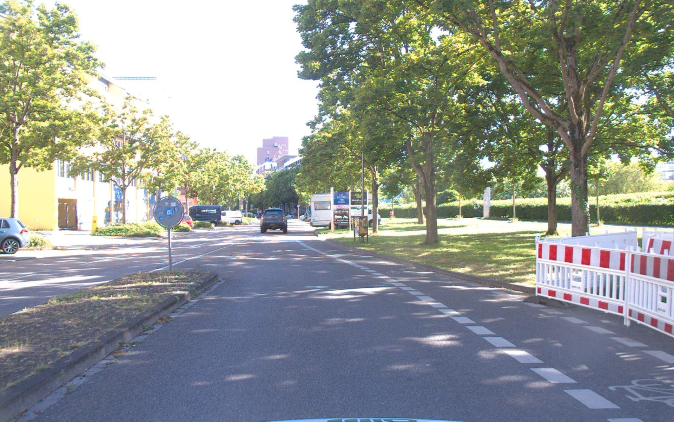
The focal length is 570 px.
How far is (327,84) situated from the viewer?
78.6 ft

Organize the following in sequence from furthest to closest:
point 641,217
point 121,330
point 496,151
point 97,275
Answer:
point 641,217
point 496,151
point 97,275
point 121,330

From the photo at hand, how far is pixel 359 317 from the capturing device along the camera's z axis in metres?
8.41

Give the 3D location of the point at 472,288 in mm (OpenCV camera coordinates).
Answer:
(2742, 1620, 11974)

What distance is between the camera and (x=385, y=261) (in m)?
18.6

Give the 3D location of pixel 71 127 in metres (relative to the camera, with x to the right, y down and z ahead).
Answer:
(-12.25, -3.46, 25.66)

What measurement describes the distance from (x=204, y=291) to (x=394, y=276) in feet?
16.6

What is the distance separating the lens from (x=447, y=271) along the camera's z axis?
1494 centimetres

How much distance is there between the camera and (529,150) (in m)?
31.3

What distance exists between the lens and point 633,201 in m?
47.1

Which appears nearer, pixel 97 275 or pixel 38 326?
pixel 38 326

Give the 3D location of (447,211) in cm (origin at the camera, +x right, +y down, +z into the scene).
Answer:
(1254, 44, 6783)

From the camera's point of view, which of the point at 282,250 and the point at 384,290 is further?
the point at 282,250

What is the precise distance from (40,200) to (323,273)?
38.4 m

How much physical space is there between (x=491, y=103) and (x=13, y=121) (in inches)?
902

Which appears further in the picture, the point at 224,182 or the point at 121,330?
the point at 224,182

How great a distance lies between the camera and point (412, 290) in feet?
37.5

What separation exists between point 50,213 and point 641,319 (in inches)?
1808

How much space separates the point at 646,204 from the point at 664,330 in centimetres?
3563

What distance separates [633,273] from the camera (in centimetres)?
812

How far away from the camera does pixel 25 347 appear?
5.68 metres

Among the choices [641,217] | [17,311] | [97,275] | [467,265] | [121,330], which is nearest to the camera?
[121,330]

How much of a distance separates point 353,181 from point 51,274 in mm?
28704
